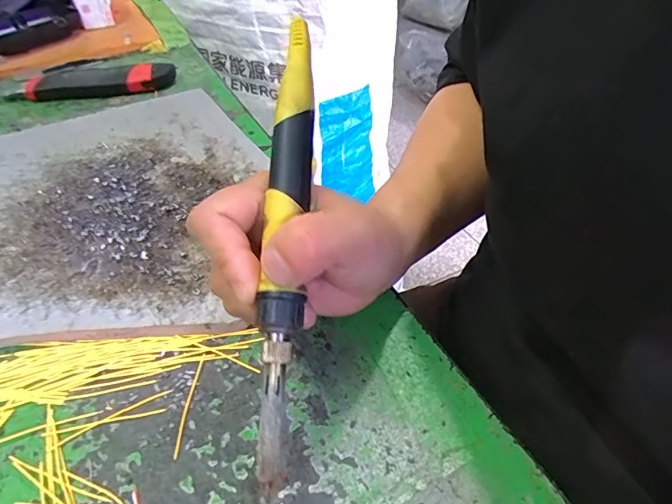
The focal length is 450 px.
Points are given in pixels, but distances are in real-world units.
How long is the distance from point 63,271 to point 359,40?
0.535 meters

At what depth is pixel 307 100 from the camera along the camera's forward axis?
0.646 feet

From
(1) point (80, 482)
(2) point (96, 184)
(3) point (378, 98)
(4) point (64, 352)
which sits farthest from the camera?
(3) point (378, 98)

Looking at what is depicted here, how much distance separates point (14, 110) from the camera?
1.466ft

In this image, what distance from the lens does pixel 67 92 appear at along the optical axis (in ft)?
1.488

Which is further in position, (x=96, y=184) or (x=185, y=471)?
(x=96, y=184)

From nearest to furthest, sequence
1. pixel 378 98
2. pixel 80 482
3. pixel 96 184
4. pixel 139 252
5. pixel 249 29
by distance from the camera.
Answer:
pixel 80 482 < pixel 139 252 < pixel 96 184 < pixel 249 29 < pixel 378 98

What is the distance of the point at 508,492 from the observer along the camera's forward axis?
0.185 meters

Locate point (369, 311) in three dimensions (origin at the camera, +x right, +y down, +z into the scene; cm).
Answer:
(1.9, 3.3, 25.2)

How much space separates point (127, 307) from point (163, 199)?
0.094m

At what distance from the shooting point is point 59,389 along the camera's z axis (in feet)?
0.721

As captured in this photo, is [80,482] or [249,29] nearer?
[80,482]

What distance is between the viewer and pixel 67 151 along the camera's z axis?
14.20 inches

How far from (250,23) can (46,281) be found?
0.431 m

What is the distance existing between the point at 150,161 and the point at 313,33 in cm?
31.8

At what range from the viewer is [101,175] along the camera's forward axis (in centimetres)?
33.2

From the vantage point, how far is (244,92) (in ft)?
2.117

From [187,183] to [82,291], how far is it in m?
0.108

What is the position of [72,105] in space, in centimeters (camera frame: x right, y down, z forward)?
(-26.4, -14.7, 45.2)

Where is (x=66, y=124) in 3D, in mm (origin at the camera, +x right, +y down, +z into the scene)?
(-240, -114, 403)

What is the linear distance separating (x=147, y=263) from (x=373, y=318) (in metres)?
0.137

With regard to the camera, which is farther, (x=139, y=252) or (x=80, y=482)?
(x=139, y=252)

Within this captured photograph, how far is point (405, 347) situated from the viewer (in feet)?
0.776
